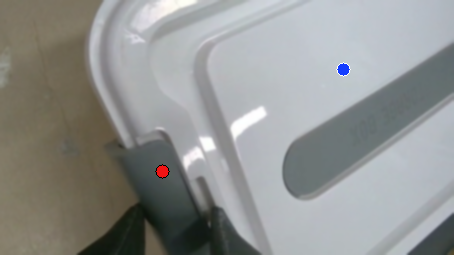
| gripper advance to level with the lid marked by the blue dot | 6.6 cm |
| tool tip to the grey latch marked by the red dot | 2.8 cm |
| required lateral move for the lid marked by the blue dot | Right |
